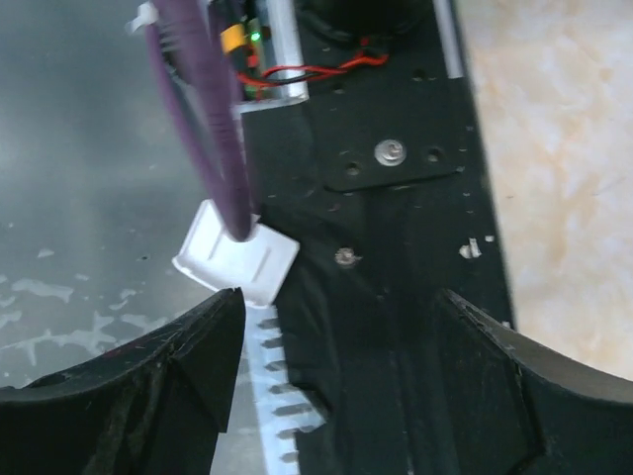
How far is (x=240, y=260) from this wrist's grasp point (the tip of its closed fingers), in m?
0.07

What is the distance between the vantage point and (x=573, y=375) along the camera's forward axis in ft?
0.24

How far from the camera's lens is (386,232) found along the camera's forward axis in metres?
0.21

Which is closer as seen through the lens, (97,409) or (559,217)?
(97,409)

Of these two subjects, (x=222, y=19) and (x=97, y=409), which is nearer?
(x=97, y=409)

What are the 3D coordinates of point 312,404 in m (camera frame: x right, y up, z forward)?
(-0.002, -0.078, 0.201)

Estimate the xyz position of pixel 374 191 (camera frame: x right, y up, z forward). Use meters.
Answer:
(0.029, 0.022, 0.208)

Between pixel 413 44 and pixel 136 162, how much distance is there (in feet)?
0.48

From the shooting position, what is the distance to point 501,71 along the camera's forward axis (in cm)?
21.2

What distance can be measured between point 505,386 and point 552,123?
0.17m

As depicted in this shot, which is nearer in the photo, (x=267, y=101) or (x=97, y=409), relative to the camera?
(x=97, y=409)

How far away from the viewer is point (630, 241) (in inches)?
8.00

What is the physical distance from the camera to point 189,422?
0.10 m

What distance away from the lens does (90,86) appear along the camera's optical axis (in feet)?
0.71

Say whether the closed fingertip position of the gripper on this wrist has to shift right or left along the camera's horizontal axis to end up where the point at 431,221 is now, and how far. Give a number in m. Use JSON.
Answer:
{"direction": "right", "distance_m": 0.050}

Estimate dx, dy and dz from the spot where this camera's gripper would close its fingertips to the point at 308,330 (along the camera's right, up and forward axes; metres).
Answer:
(-0.011, -0.022, 0.054)

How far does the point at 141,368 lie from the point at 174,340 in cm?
1.6

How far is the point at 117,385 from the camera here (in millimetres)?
73

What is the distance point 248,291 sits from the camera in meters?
0.20

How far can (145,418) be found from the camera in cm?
8.0

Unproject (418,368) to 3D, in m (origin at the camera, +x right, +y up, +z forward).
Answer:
(0.049, -0.063, 0.201)

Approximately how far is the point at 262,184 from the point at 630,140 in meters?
0.19

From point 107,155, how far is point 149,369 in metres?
0.16

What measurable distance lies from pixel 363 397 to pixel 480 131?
143mm

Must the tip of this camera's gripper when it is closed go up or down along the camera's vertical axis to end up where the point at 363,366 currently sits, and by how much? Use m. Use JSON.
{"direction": "down", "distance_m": 0.040}
